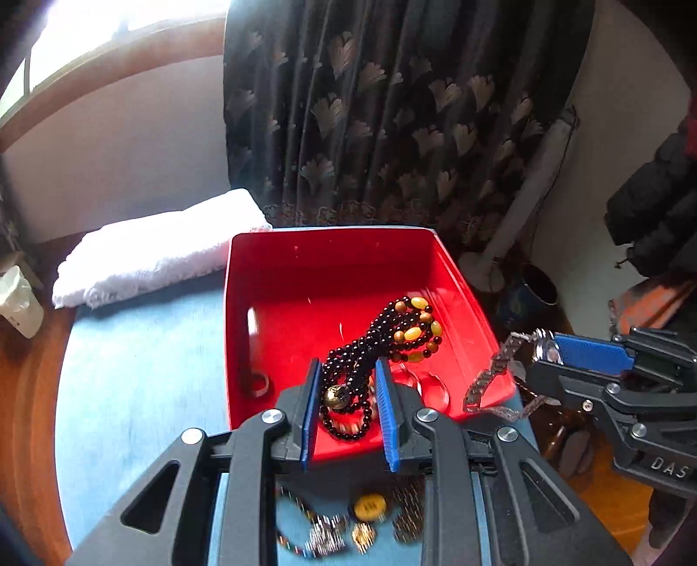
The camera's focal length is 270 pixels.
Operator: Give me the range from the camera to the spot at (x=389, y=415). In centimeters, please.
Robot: It's roughly 8.2 cm from the lens.
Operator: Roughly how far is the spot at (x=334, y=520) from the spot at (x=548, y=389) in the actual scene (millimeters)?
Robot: Somewhere around 200 mm.
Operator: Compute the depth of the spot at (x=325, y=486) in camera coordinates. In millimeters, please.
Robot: It's roughly 193 mm from the lens.
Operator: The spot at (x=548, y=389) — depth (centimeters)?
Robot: Estimated at 9.6 cm.
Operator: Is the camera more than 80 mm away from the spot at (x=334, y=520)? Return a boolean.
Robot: True
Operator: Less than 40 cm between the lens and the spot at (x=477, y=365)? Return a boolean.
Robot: True
